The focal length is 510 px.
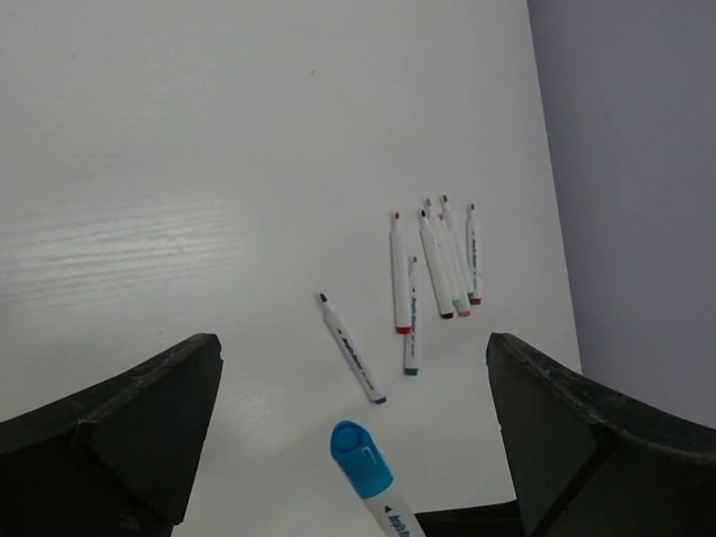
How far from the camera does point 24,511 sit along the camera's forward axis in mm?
67

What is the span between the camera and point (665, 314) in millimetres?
711

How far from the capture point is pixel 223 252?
0.345 metres

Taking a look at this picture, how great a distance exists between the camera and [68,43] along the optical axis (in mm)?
288

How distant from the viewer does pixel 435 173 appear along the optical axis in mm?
529

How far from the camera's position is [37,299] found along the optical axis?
265 millimetres

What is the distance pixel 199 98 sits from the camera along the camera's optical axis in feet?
1.125

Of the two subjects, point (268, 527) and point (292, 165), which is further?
point (292, 165)

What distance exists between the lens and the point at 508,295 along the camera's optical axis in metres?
0.618

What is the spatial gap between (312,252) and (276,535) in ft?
0.678

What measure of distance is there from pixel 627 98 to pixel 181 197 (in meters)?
0.641

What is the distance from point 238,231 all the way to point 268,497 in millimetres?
186

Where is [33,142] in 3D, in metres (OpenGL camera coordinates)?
(-0.169, 0.066, -0.271)

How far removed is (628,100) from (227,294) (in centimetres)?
63.5

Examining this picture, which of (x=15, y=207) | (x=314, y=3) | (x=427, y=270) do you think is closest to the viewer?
(x=15, y=207)

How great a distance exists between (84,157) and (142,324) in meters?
0.098

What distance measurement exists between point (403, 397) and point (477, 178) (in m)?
0.270

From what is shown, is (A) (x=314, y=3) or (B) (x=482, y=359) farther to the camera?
(B) (x=482, y=359)

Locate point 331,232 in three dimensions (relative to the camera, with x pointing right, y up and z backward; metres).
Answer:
(-0.021, 0.029, -0.419)

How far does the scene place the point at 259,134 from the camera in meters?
0.376

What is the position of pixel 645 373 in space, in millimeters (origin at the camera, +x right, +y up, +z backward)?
(429, -157, -741)

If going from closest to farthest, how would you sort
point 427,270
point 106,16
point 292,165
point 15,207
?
point 15,207 < point 106,16 < point 292,165 < point 427,270
